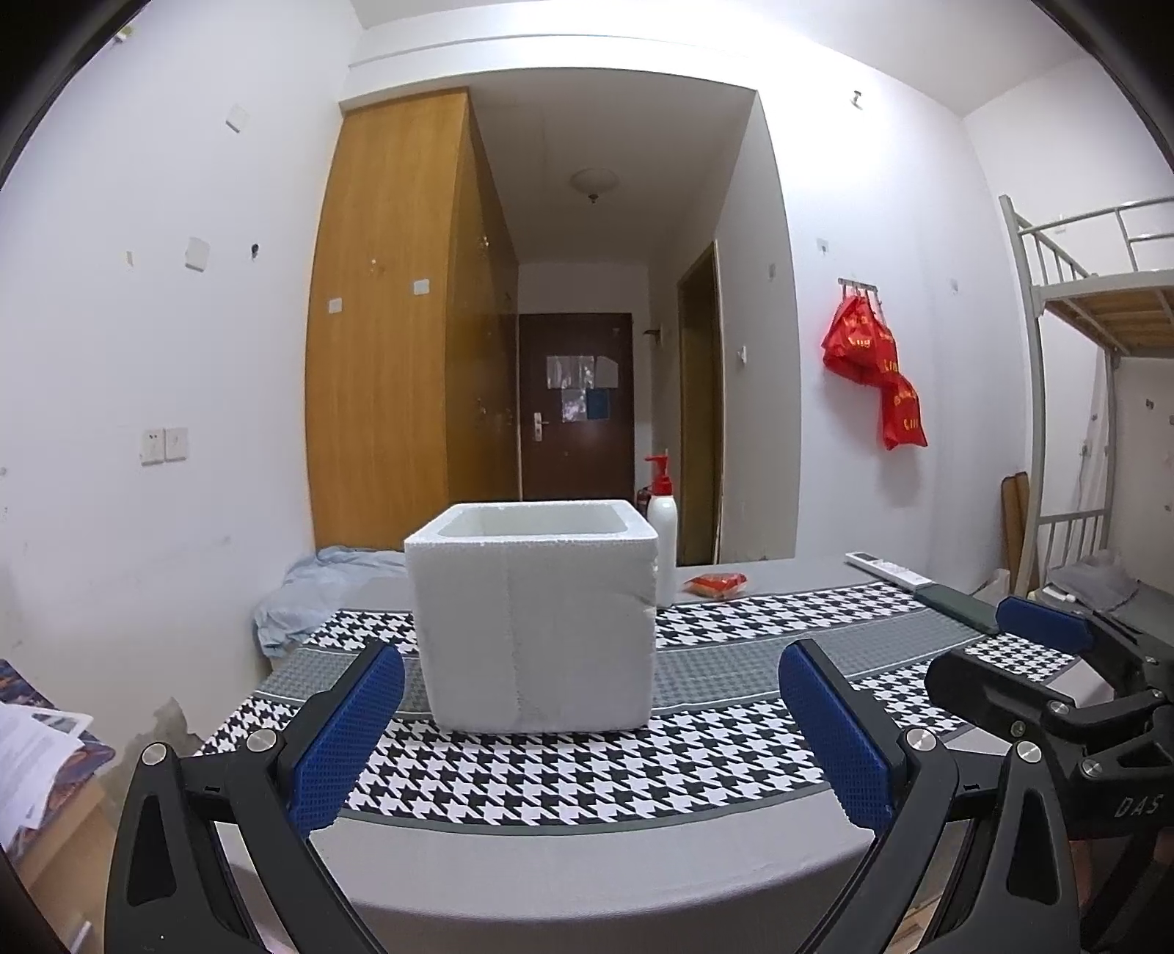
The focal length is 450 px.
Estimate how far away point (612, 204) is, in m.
2.59
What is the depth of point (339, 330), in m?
1.42
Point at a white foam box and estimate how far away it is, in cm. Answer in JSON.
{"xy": [536, 601], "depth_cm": 30.5}
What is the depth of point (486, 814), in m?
0.24
